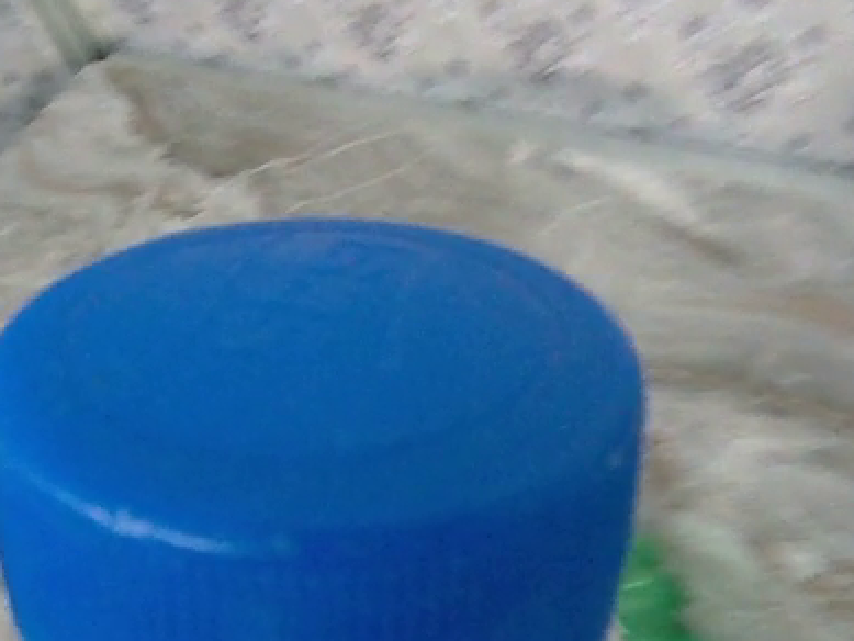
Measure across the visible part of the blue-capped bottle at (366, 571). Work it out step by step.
Real span: about 4.2 cm
Endpoints: (3, 571), (617, 571)
Span in pixels = 617 - 3 = 614 px
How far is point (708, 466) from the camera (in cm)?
37.7
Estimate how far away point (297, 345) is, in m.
0.061
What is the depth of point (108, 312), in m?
0.065
